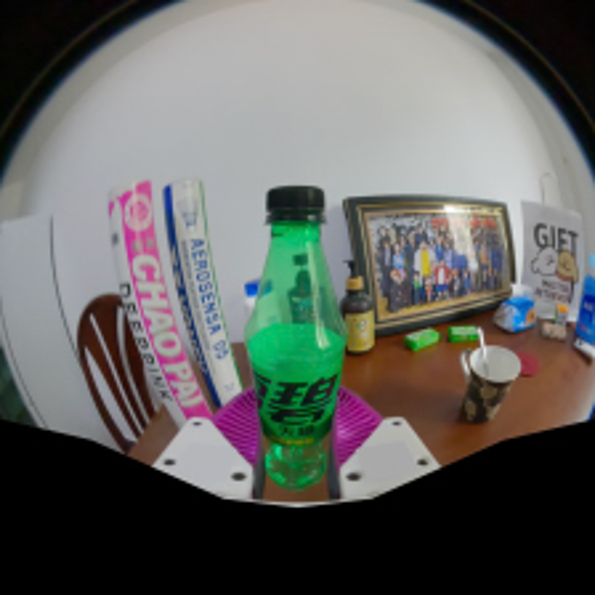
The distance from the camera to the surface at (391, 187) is 55.9 cm.
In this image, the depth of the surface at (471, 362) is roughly 25.0 cm.
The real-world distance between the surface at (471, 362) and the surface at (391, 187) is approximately 50.4 cm.
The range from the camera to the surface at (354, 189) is 56.3 cm.
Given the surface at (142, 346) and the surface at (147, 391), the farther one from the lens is the surface at (147, 391).
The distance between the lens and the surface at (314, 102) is 49.0 cm.
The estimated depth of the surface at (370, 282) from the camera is 54.4 cm.
